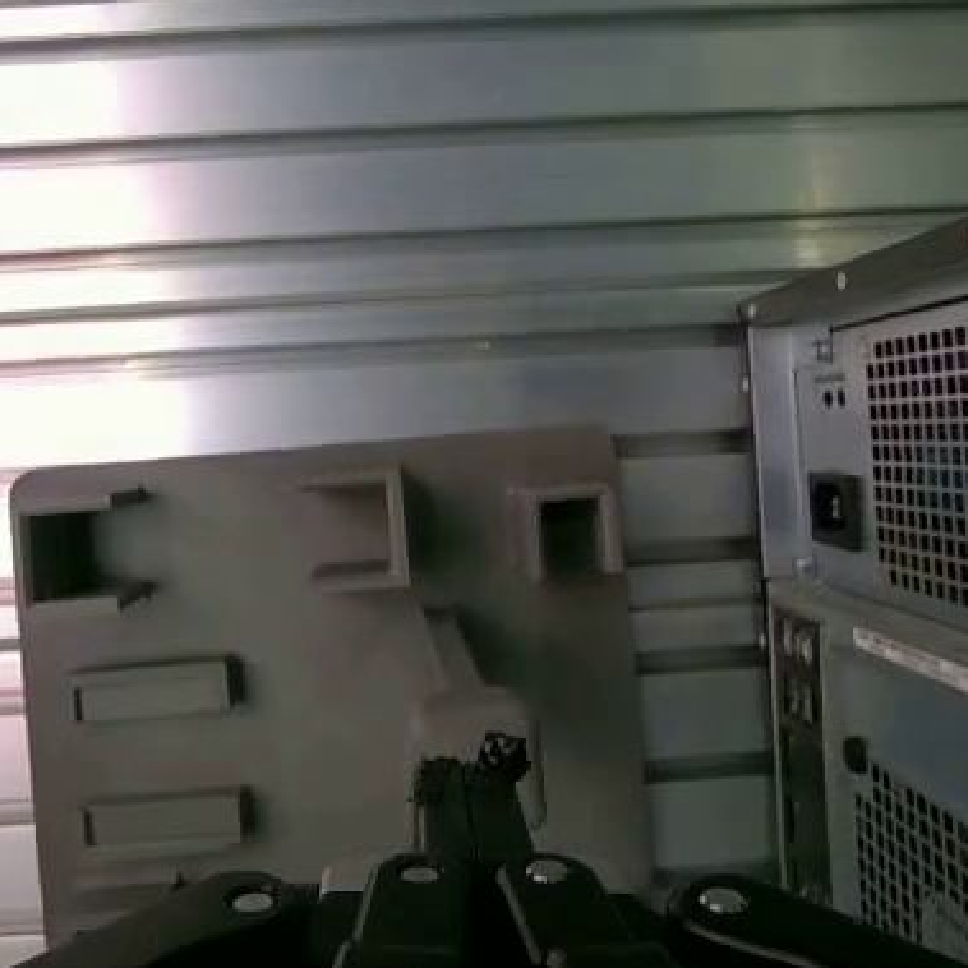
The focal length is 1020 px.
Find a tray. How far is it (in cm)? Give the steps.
Position in the image: (277, 627)
Opposite edges: (27, 710), (636, 658)
Apparent size = sqrt((636 - 27)^2 + (710 - 658)^2) = 611 px
Real size: about 21.8 cm
Depth = focal length * real size / apparent size = 1020 * 21.8 / 611 = 36.4 cm
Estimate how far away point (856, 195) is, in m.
0.377
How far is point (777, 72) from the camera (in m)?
0.378
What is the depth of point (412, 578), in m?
0.363
